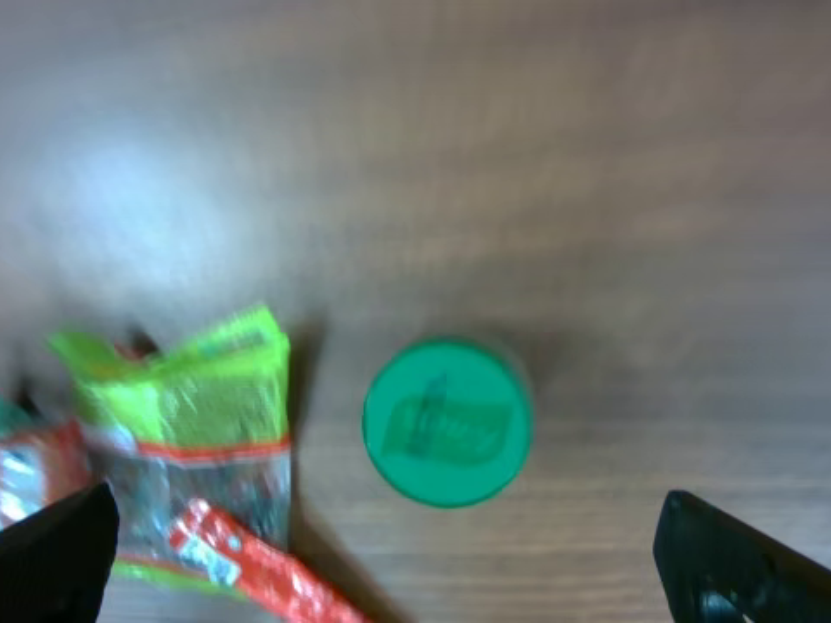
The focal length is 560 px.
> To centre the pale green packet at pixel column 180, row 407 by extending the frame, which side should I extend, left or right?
left
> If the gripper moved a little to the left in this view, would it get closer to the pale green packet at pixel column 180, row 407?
yes
